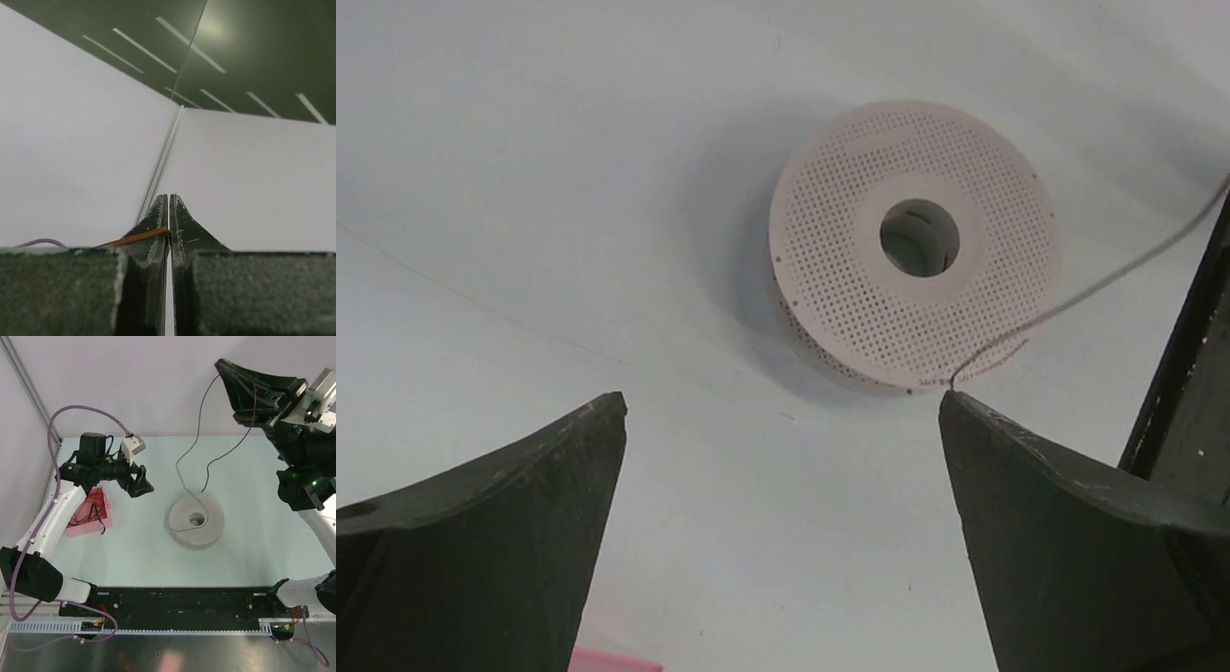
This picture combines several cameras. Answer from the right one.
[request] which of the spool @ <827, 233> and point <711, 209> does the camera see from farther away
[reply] Point <711, 209>.
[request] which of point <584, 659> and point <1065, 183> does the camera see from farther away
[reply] Point <1065, 183>.
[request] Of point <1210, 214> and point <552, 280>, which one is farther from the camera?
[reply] Point <1210, 214>.
